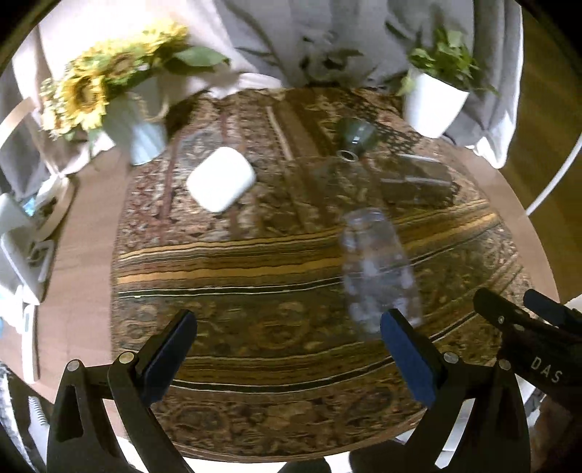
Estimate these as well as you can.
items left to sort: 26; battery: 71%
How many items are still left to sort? 26 items
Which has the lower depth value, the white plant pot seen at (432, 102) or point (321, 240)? point (321, 240)
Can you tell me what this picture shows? A table with a brown patterned cloth holds a clear plastic bottle, a white object, a dark green cup and a few other things, with sunflowers and a potted plant behind and black gripper fingers in front.
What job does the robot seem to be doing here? It seems to be getting ready to handle the objects on the table.
